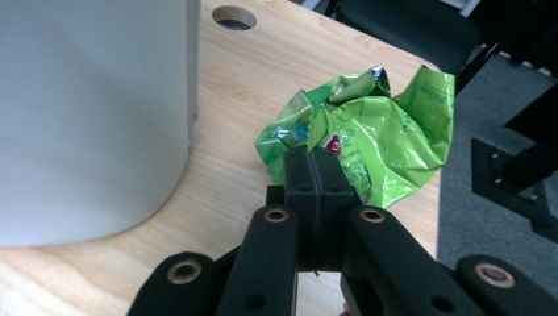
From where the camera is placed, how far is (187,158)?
0.20 m

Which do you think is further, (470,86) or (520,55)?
(520,55)

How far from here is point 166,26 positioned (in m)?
0.10

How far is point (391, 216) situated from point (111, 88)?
9.3 cm

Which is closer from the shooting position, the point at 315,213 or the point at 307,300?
the point at 315,213

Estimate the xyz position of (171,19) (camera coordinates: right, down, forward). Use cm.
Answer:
(-3.7, -4.9, 10.0)

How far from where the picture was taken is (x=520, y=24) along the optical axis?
0.62 meters

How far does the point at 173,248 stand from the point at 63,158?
0.09 m

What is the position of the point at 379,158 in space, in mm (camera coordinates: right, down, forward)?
(49, 1, 139)

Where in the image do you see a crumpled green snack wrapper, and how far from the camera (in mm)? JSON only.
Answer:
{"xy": [369, 125], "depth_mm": 143}

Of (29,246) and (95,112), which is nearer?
(95,112)

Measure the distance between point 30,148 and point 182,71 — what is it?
6.3cm

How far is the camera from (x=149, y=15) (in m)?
0.09

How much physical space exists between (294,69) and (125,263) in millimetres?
224

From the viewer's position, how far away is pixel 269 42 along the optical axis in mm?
307

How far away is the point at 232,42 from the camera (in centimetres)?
29.3

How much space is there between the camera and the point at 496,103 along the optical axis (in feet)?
4.96

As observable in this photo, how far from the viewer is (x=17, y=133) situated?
0.275ft
